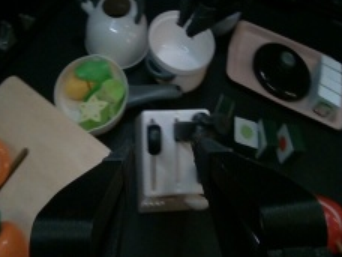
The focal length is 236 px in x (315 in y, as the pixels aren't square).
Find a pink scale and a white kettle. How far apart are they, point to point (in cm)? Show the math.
Pink scale: pixel (242, 56), depth ≈ 46.4 cm
White kettle: pixel (114, 24), depth ≈ 39.8 cm
Difference in the image plane ≈ 24.3 cm
Depth difference = 46.4 - 39.8 = 6.6 cm
Straight-line distance = sqrt(difference in the image plane^2 + depth difference^2) = sqrt(24.3^2 + 6.6^2) = 25.2 cm
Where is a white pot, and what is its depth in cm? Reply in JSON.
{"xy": [182, 57], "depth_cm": 43.5}
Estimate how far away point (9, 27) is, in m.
0.399
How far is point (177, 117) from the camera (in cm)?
23.1
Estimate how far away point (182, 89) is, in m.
0.398
